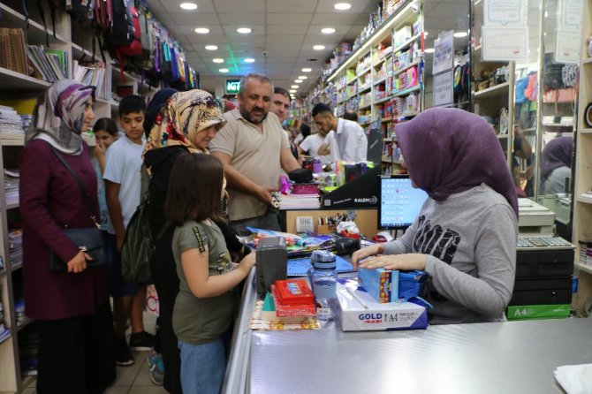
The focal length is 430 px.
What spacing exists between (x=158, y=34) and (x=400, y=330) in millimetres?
6359

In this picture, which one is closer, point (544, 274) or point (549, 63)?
point (544, 274)

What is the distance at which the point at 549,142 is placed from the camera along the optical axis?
10.8ft

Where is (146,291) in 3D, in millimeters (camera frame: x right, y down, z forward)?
(-1070, 672, 3072)

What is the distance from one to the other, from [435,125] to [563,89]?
2475 mm

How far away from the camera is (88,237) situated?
2.13 metres

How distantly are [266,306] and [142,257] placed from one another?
3.28 feet

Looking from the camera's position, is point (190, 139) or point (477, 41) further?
point (477, 41)

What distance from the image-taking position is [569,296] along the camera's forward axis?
7.14 feet

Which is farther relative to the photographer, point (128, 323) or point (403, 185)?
point (128, 323)

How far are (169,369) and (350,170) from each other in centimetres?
149

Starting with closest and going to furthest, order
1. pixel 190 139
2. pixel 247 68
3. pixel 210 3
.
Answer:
pixel 190 139 → pixel 210 3 → pixel 247 68

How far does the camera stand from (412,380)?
0.85m

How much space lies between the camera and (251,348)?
1.02 meters

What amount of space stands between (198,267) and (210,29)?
22.6 ft

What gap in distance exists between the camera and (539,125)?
329 centimetres

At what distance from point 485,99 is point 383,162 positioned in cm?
336

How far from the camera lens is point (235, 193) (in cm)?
273

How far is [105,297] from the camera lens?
2.39 meters

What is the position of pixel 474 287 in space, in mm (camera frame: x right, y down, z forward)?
(498, 253, 1202)

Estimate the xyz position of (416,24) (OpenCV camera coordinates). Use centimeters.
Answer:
(137, -196, 489)

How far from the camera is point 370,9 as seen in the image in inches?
258

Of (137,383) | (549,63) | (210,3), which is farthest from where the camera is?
(210,3)
